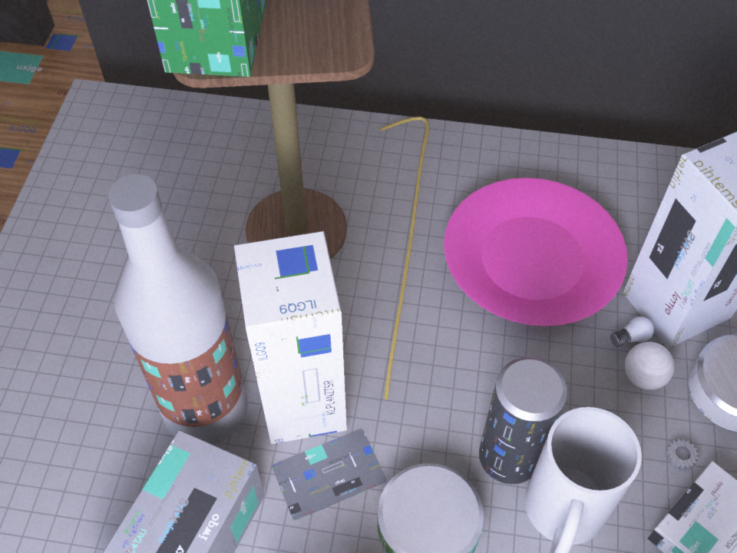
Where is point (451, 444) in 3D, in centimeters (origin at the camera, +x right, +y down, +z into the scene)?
(7.3, 14.7, 78.6)

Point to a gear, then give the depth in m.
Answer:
(686, 449), 0.778 m

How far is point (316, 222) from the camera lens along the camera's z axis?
0.914 metres

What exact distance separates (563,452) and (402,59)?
51.7 cm

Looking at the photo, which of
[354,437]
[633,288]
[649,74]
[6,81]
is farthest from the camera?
[6,81]

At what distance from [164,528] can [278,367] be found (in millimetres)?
147

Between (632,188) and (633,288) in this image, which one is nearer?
(633,288)

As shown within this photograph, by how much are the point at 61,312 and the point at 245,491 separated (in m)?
0.289

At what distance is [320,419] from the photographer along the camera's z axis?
30.11 inches

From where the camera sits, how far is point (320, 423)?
0.771 m

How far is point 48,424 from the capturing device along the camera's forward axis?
0.797 meters

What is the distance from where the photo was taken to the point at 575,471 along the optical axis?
2.520 feet

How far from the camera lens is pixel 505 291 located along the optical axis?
0.871 metres

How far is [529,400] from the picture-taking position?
66.2 centimetres

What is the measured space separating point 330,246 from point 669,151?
0.390m

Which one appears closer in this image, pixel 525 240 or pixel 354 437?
pixel 354 437

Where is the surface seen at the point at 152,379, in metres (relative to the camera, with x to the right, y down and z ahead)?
(-0.167, 0.079, 0.694)

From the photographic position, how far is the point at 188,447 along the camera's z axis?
2.325 feet
